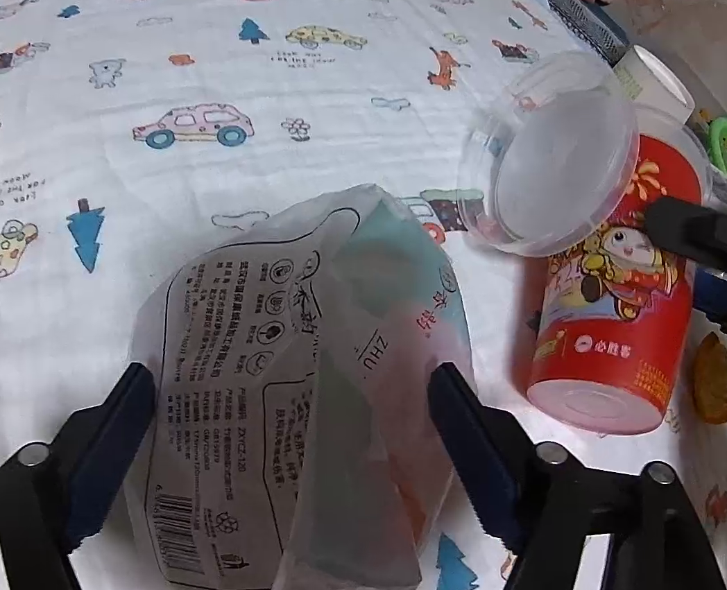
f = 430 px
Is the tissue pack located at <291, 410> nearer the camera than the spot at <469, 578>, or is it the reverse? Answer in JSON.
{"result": "tissue pack located at <291, 410>"}
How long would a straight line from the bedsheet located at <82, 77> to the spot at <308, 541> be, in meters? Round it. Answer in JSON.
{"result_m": 0.23}
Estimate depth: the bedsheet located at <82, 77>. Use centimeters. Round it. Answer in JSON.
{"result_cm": 17}
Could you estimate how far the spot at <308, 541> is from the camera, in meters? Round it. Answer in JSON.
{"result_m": 0.08}
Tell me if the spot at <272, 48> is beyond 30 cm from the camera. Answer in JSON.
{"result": false}
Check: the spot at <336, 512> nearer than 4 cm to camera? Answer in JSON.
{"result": false}
